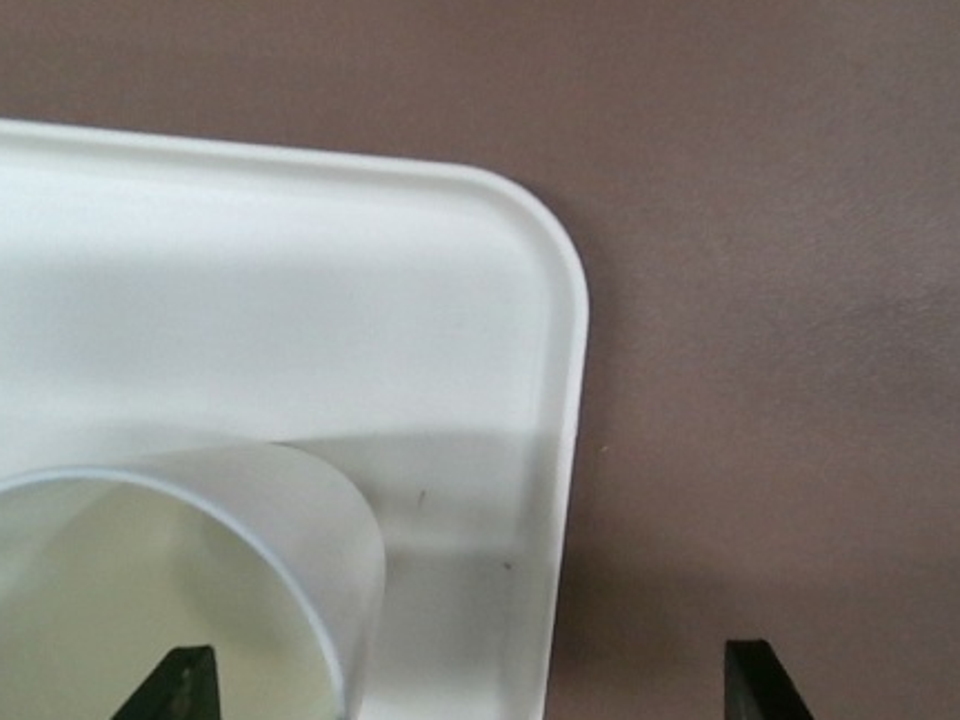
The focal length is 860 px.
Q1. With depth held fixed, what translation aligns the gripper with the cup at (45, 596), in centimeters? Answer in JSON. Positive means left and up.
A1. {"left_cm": 8.5, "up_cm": 0.9}

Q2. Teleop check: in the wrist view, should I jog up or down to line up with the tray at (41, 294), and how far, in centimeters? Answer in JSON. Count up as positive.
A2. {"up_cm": 6.6}

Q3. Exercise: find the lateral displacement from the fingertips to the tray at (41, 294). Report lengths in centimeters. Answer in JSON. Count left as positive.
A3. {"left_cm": 10.7}

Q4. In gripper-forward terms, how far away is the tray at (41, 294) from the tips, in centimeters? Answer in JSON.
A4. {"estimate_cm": 5.4}

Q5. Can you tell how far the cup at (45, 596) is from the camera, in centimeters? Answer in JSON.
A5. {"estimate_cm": 17.0}

